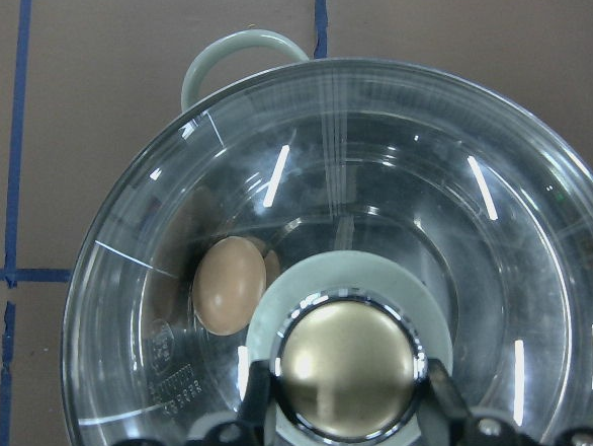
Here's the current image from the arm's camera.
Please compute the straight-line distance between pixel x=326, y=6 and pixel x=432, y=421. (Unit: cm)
about 31.0 cm
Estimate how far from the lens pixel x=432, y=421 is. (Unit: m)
about 0.133 m
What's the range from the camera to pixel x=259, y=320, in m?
about 0.166 m
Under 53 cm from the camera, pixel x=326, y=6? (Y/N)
Y
